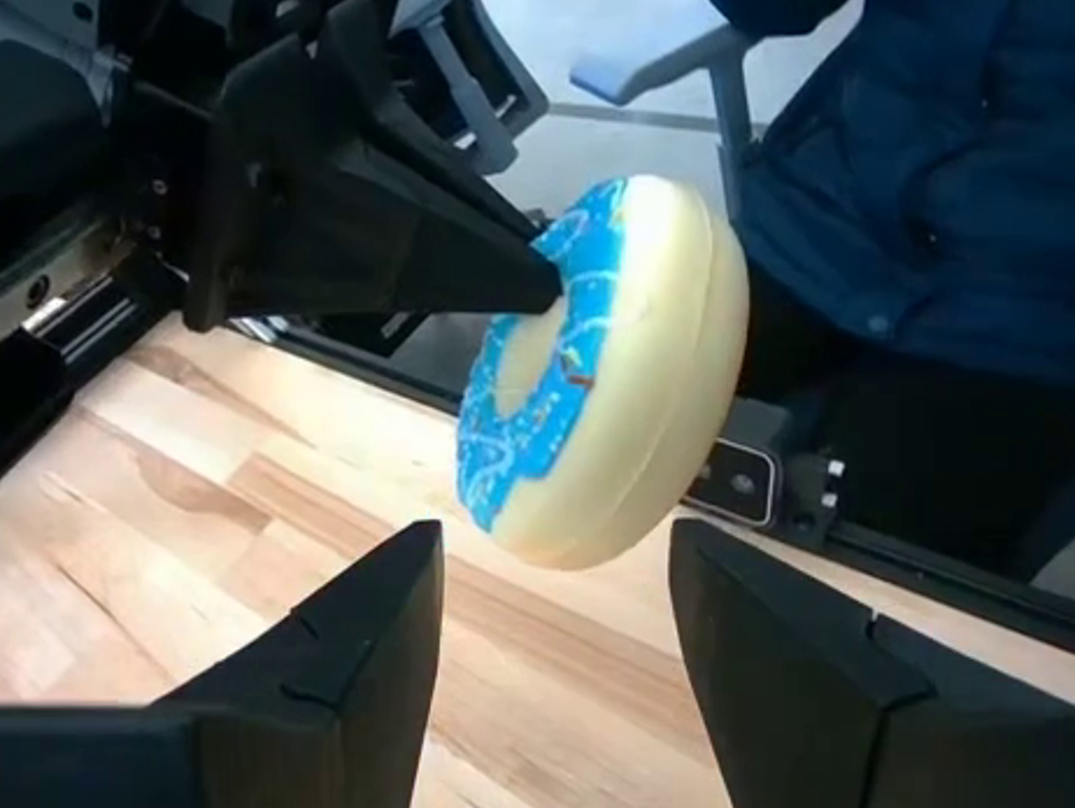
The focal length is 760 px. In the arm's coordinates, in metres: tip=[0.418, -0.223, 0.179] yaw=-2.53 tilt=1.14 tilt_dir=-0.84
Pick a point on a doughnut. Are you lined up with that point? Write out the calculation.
Doughnut: pixel (596, 397)
Spot straight below the gripper: below the picture
Offset right in the picture ~ 0.008 m
Offset up in the picture ~ 0.029 m
Picture right, in the arm's axes = (cos(yaw), sin(yaw)) = (cos(-2.53), sin(-2.53)) = (-0.819, -0.574)
Picture up, in the arm's axes = (-sin(yaw), cos(yaw)) = (0.574, -0.819)
Move = offset right * picture right + offset up * picture up = 0.008 * (-0.819, -0.574) + 0.029 * (0.574, -0.819) = (0.010, -0.028) m
Goal = tip + move = (0.418, -0.223) + (0.010, -0.028) = (0.428, -0.251) m
Length of the move = sqrt(0.010**2 + (-0.028)**2) = 0.030 m
Lined up (within 0.02 m)? 0.030 >= 0.02, so no
